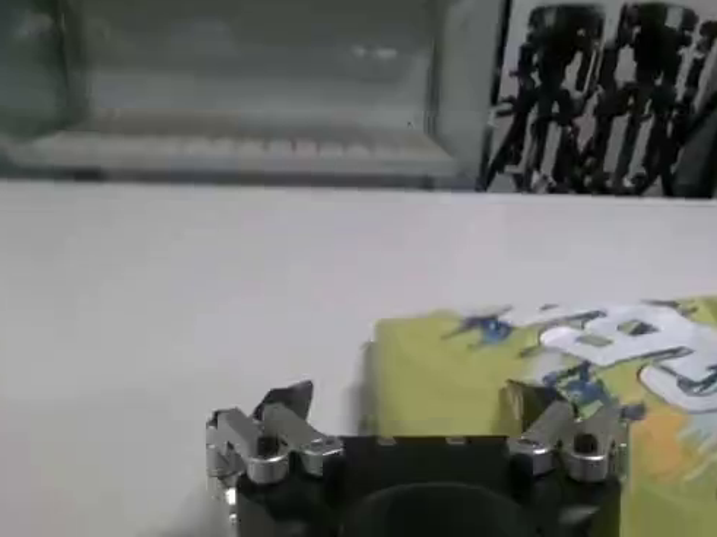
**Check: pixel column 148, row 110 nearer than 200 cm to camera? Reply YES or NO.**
YES

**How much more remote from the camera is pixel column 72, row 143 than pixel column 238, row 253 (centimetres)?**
59.5 cm

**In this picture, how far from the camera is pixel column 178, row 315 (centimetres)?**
32.6 cm

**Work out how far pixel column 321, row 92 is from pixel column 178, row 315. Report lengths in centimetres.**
111.1 cm

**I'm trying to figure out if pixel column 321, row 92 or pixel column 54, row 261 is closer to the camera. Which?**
pixel column 54, row 261

